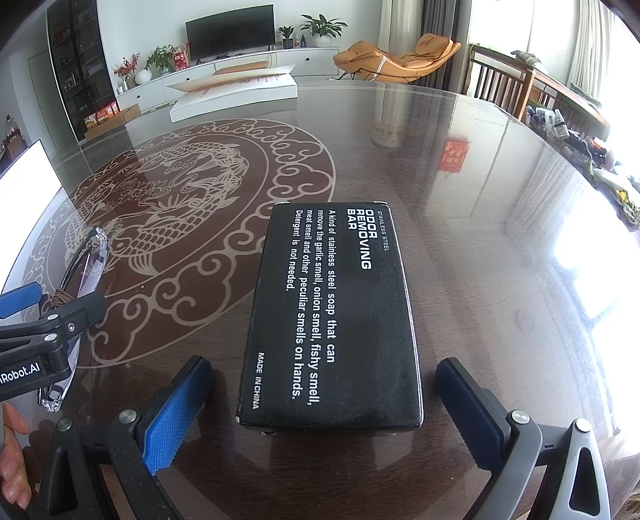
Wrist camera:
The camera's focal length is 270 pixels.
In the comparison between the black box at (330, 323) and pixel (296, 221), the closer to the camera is the black box at (330, 323).
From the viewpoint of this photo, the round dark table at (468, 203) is 7.4 inches away.
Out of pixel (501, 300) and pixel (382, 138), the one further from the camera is pixel (382, 138).
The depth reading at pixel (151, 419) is 2.3 inches.
